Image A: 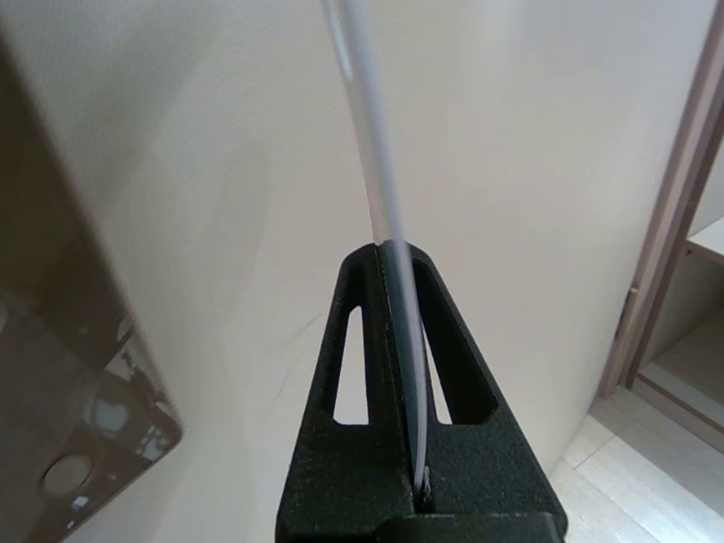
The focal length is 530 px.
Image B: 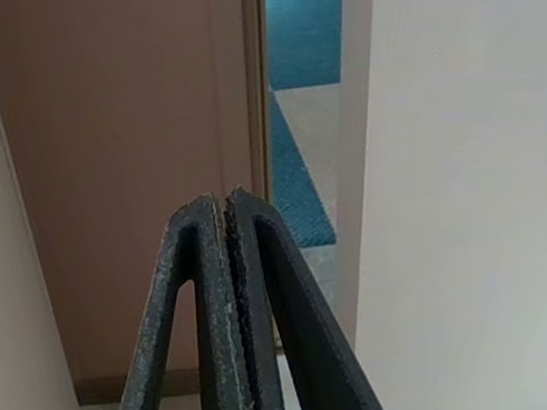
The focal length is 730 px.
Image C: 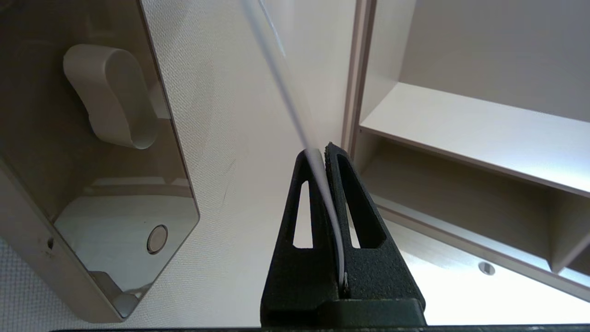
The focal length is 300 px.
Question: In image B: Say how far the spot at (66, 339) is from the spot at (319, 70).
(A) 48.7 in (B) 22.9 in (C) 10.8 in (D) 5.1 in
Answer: (A) 48.7 in

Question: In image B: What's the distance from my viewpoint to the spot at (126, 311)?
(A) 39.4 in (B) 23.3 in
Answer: (A) 39.4 in

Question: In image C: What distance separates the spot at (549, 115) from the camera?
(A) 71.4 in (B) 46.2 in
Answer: (B) 46.2 in

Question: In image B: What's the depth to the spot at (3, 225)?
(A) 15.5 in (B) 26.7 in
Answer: (B) 26.7 in

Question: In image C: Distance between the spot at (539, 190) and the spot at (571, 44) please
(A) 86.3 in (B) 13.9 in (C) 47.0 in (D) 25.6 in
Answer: (D) 25.6 in

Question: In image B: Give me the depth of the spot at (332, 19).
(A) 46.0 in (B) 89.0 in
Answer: (B) 89.0 in

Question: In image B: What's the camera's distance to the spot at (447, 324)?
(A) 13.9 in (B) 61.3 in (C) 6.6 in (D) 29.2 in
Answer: (D) 29.2 in

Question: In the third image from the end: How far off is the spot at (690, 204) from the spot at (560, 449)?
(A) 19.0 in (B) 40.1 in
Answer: (A) 19.0 in

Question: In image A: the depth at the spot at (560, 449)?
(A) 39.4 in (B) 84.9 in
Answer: (A) 39.4 in

